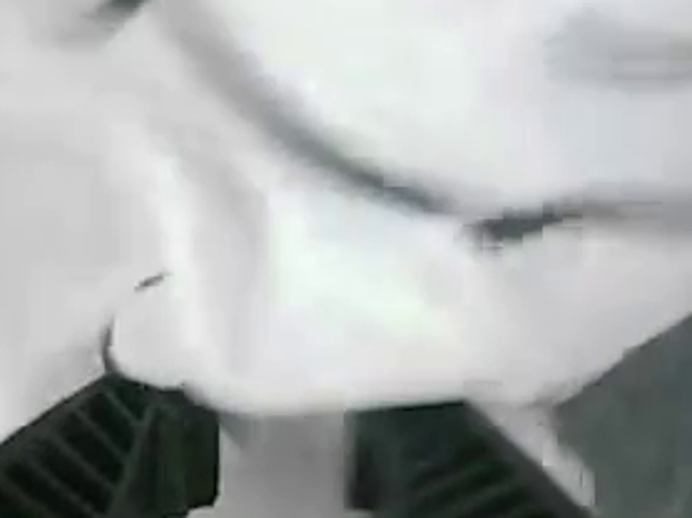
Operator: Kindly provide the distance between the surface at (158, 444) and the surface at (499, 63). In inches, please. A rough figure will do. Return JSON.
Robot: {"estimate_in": 3}
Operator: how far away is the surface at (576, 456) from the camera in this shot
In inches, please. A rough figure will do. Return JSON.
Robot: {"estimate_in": 7}
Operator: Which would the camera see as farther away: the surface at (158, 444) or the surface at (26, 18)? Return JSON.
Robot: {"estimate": "surface at (26, 18)"}
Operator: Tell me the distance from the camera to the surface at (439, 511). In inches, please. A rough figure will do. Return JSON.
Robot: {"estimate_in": 4}
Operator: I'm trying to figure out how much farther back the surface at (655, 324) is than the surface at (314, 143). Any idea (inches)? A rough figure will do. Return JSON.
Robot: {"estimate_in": 1}
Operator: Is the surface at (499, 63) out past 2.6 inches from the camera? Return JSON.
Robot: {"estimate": true}
